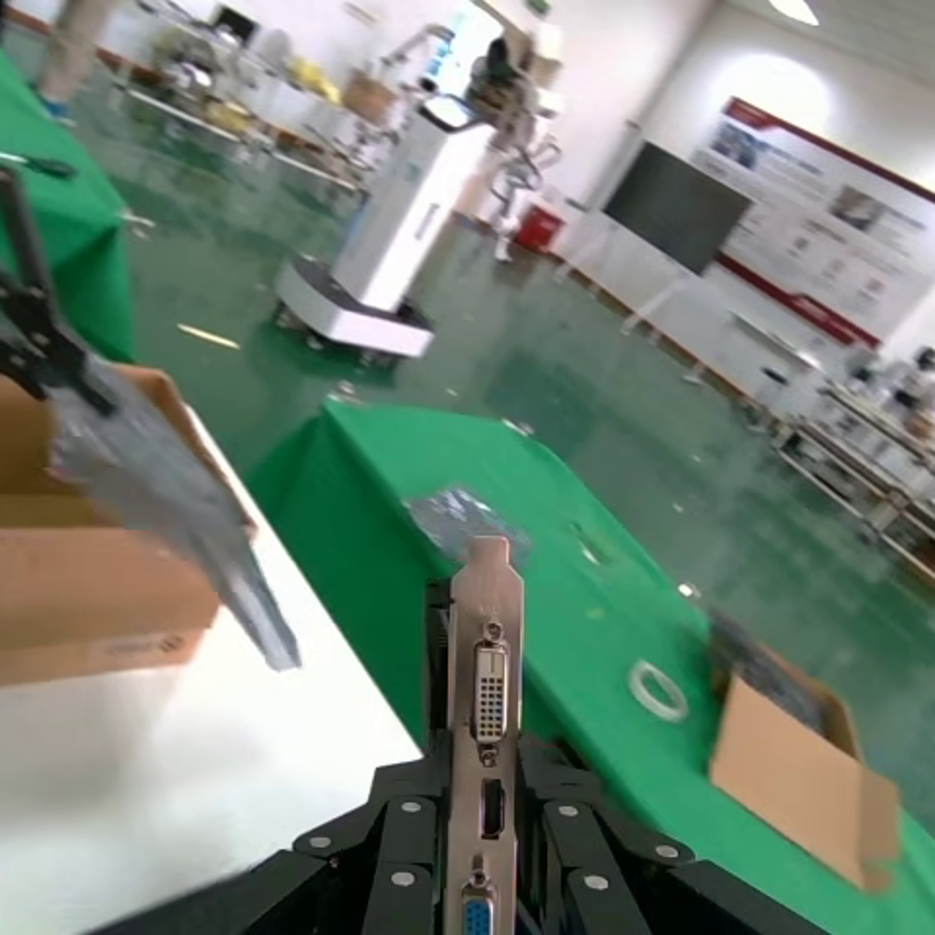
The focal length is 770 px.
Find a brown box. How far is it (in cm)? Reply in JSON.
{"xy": [801, 780], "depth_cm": 106.6}
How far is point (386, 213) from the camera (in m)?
3.174
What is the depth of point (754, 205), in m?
6.748
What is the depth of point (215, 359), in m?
2.855
